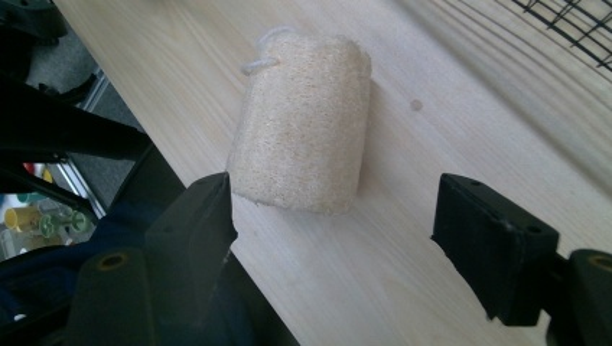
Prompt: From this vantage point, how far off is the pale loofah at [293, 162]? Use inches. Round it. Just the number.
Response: 5

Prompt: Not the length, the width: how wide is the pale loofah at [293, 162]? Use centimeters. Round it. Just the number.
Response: 6

